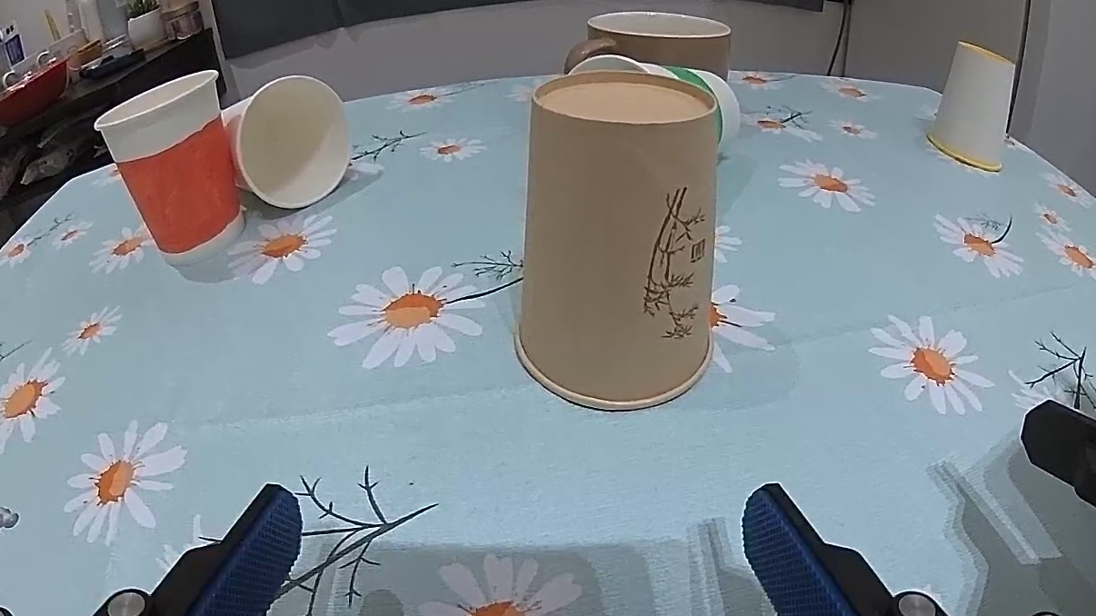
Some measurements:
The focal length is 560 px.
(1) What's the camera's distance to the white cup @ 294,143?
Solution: 28.8 centimeters.
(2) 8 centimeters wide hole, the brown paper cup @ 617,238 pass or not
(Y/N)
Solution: Y.
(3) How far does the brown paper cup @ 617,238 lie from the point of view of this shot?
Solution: 14.0 centimeters.
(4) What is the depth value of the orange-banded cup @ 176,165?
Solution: 22.7 centimeters.
